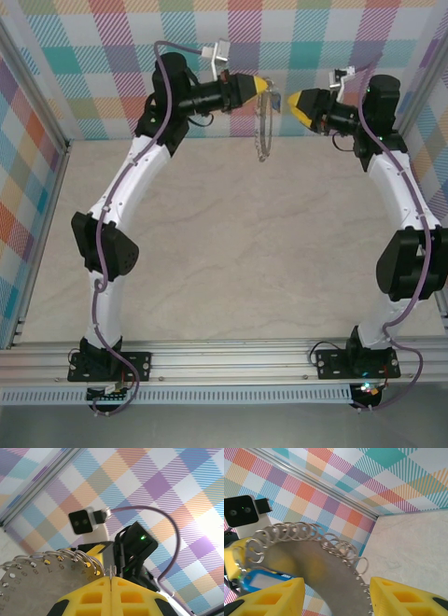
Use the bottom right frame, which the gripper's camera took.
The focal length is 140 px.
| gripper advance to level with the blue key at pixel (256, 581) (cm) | 1.5 |
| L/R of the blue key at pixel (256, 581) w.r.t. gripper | left |
